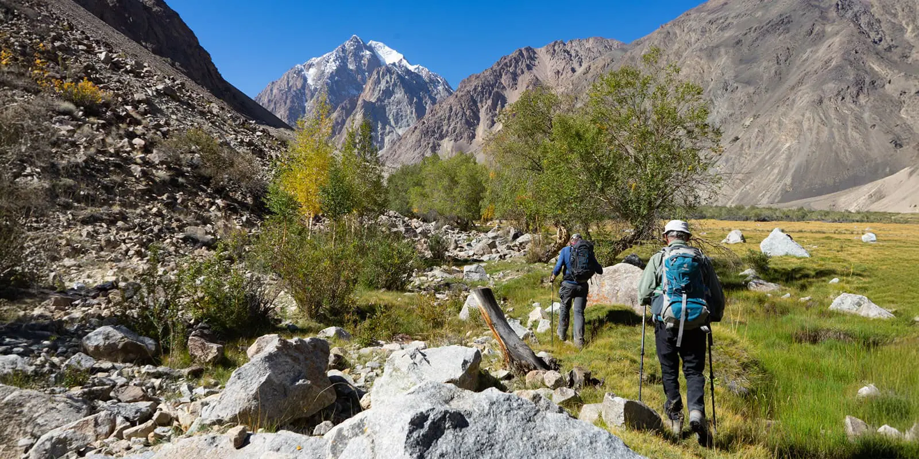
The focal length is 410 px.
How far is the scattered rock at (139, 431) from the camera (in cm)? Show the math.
Endpoints: (122, 438), (156, 425)
Real span ≈ 36.6 cm
Apparent span = √((156 - 122)² + (438 - 425)²) = 36 px
Distance from the camera = focal length × real span / apparent span = 410 × 36.6 / 36 = 416.8 cm
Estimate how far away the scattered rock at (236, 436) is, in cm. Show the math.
Endpoints: (238, 424), (238, 449)
Real span ≈ 19.6 cm
Apparent span = 449 - 424 = 25 px
Distance from the camera = focal length × real span / apparent span = 410 × 19.6 / 25 = 321.4 cm
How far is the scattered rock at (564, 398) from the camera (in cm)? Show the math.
Endpoints: (551, 395), (581, 400)
Real span ≈ 39.4 cm
Apparent span = √((581 - 551)² + (400 - 395)²) = 30 px
Distance from the camera = focal length × real span / apparent span = 410 × 39.4 / 30 = 538.5 cm
